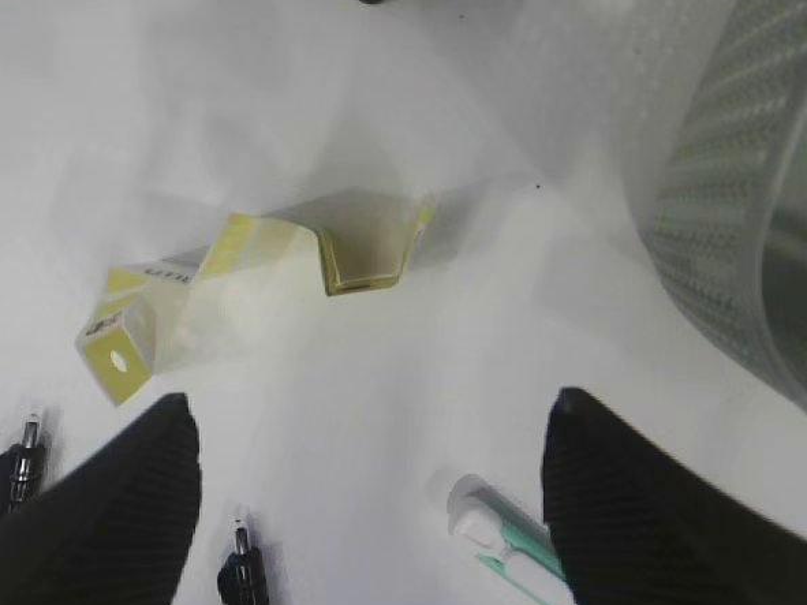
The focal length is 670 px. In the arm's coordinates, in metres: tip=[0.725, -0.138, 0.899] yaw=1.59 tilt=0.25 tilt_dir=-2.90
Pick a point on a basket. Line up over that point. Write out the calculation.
Basket: pixel (739, 227)
Spot straight below the gripper: (377, 291)
Gap right in the image ≈ 0.076 m
Gap up in the image ≈ 0.031 m
Image right, in the arm's axes = (cos(yaw), sin(yaw)) = (cos(1.59), sin(1.59)) = (-0.019, 1.000)
Image up, in the arm's axes = (-sin(yaw), cos(yaw)) = (-1.000, -0.019)
Move = gap right * image right + gap up * image up = 0.076 * (-0.019, 1.000) + 0.031 * (-1.000, -0.019) = (-0.032, 0.075) m
Target = tip + move = (0.725, -0.138) + (-0.032, 0.075) = (0.693, -0.063) m
Distance to move = sqrt((-0.032)^2 + 0.075^2) = 0.082 m
Already lined up (within 0.02 m)? 0.082 >= 0.02, so no
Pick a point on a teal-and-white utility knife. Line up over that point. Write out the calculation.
Teal-and-white utility knife: pixel (507, 541)
Spot straight below the gripper: (377, 291)
Gap right in the image ≈ 0.043 m
Gap up in the image ≈ -0.078 m
Image right, in the arm's axes = (cos(yaw), sin(yaw)) = (cos(1.59), sin(1.59)) = (-0.019, 1.000)
Image up, in the arm's axes = (-sin(yaw), cos(yaw)) = (-1.000, -0.019)
Move = gap right * image right + gap up * image up = 0.043 * (-0.019, 1.000) + (-0.078) * (-1.000, -0.019) = (0.077, 0.044) m
Target = tip + move = (0.725, -0.138) + (0.077, 0.044) = (0.802, -0.094) m
Distance to move = sqrt(0.077^2 + 0.044^2) = 0.089 m
Already lined up (within 0.02 m)? 0.089 >= 0.02, so no
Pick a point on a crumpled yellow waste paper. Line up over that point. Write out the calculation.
Crumpled yellow waste paper: pixel (276, 282)
Spot straight below the gripper: (377, 291)
Gap right in the image ≈ -0.033 m
Gap up in the image ≈ 0.003 m
Image right, in the arm's axes = (cos(yaw), sin(yaw)) = (cos(1.59), sin(1.59)) = (-0.019, 1.000)
Image up, in the arm's axes = (-sin(yaw), cos(yaw)) = (-1.000, -0.019)
Move = gap right * image right + gap up * image up = -0.033 * (-0.019, 1.000) + 0.003 * (-1.000, -0.019) = (-0.002, -0.033) m
Target = tip + move = (0.725, -0.138) + (-0.002, -0.033) = (0.723, -0.171) m
Distance to move = sqrt((-0.002)^2 + (-0.033)^2) = 0.033 m
Already lined up (within 0.02 m)? 0.033 >= 0.02, so no
